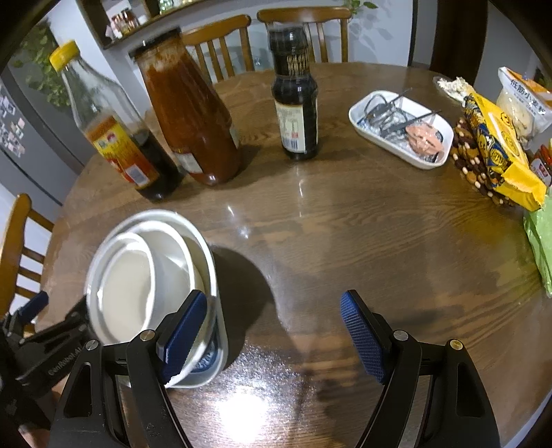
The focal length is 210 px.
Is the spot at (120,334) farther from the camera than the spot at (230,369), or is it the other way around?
the spot at (230,369)
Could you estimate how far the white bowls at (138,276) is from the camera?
13.7 centimeters
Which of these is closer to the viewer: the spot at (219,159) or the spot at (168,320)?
the spot at (168,320)
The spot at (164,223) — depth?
13.9 centimeters
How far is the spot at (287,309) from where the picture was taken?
17.5 centimeters
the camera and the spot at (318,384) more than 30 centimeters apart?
no
